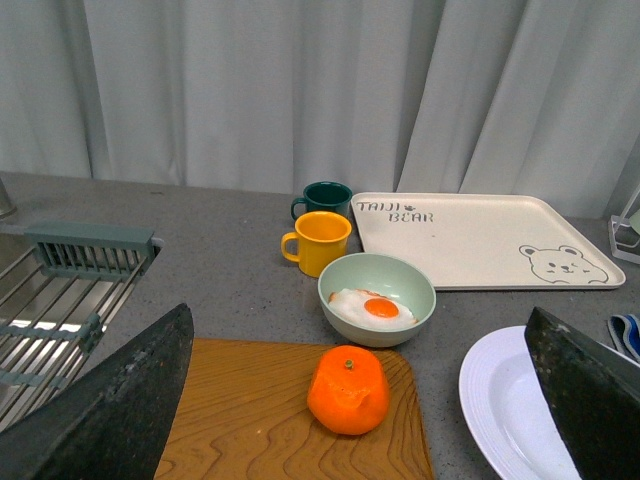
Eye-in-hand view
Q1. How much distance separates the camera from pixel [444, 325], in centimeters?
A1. 49.5

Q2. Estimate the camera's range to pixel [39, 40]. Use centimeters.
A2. 64.5

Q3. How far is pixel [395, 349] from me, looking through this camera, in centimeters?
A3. 45.8

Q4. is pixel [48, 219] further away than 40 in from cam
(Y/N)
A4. N

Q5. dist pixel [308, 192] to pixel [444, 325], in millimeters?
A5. 285

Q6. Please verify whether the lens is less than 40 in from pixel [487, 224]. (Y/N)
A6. Y

